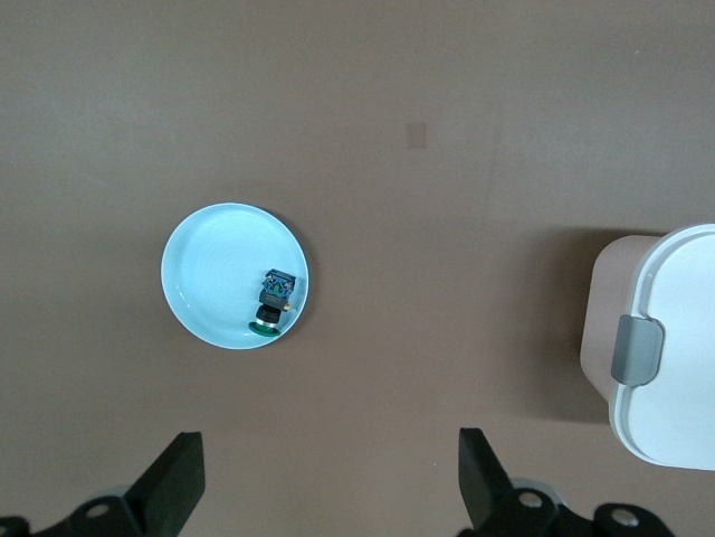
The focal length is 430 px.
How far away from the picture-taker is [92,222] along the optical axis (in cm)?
54.5

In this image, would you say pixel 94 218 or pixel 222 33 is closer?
pixel 222 33

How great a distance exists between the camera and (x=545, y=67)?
0.491m

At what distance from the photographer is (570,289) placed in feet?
1.760

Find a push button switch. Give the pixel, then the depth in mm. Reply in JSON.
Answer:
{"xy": [272, 301], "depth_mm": 523}

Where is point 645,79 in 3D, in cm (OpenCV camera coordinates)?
(32.4, -22.0, 48.9)

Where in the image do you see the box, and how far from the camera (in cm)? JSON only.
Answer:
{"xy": [671, 347], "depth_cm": 39.1}

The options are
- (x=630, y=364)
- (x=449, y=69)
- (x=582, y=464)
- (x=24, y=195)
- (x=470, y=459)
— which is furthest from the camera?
(x=582, y=464)

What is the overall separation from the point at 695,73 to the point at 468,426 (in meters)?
0.498

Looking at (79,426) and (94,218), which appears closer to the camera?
(94,218)

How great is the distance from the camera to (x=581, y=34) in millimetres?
483

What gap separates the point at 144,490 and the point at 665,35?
0.629 meters

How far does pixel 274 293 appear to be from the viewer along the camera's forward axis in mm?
522

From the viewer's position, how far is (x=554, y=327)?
546mm

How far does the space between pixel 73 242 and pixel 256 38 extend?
34.3cm

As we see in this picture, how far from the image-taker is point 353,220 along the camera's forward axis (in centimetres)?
53.1

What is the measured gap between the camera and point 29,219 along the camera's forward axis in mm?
547

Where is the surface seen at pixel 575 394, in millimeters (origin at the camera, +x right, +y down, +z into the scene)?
(281, 158, 562)
